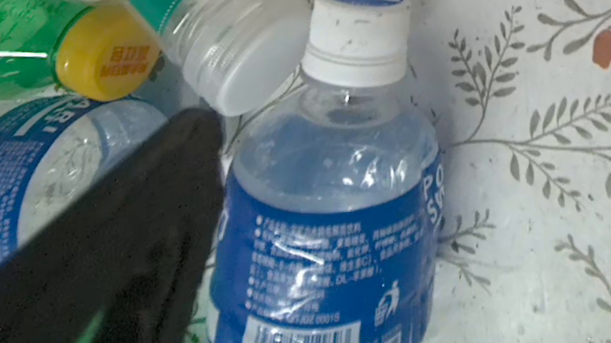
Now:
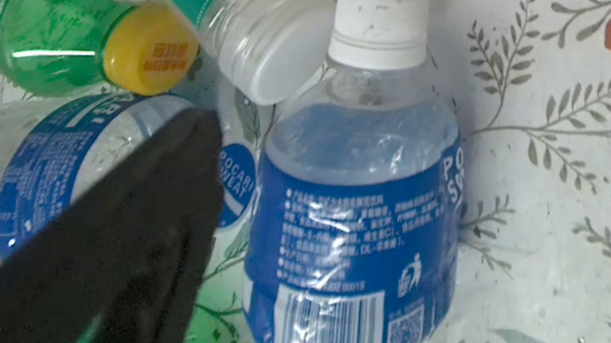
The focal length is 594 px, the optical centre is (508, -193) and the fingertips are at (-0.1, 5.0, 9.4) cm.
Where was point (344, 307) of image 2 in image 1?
[317, 340]
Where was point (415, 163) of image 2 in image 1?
[393, 182]
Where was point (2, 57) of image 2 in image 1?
out of view
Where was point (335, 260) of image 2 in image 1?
[308, 291]
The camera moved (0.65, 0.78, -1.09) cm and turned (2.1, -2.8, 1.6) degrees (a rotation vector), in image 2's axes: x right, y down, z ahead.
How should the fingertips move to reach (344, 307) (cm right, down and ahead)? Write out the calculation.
Same point in image 1: (317, 340)
Lens distortion: small
With the camera's turn undone = (317, 340) rotated by (-2.1, 2.8, -1.6) degrees = (358, 378)
Disparity in y = 378 - 307 = 71 px
Pixels from centre = 378 - (-193) = 571 px
Depth = (focal length * move down - pixels from centre * move ahead) / disparity = (594 * 0.78 - 571 * (-1.09)) / 71 = (463.32 - (-622.39)) / 71 = 1085.71 / 71 = 15.3 cm
Right of the camera: about -4.2 cm
Down from the camera: about 12.1 cm
From the fingertips = (right, down, depth) - fingertips = (-4.2, 12.1, 15.3) - (-0.1, 5.0, 9.4) = (-4.1, 7.1, 5.9) cm
Between the fingers? no
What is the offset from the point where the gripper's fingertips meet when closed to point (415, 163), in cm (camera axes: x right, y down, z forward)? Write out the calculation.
Same point in image 1: (393, 182)
Lens distortion: small
With the camera's turn undone = (393, 182) rotated by (-2.1, 2.8, -1.6) degrees = (431, 213)
Disparity in y = 213 - 163 = 50 px
Pixels from centre = 213 - (-193) = 406 px
Depth = (focal length * move down - pixels from centre * move ahead) / disparity = (594 * 0.78 - 406 * (-1.09)) / 50 = (463.32 - (-442.54)) / 50 = 905.86 / 50 = 18.1 cm
Right of the camera: about -2.9 cm
Down from the camera: about 10.2 cm
From the fingertips = (right, down, depth) - fingertips = (-2.9, 10.2, 18.1) - (-0.1, 5.0, 9.4) = (-2.8, 5.2, 8.7) cm
Between the fingers? no
